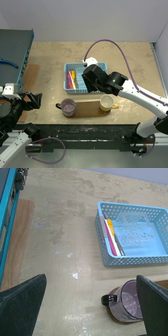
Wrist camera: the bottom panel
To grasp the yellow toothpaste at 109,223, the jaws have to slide right.
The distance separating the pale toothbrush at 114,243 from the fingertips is 0.368m.
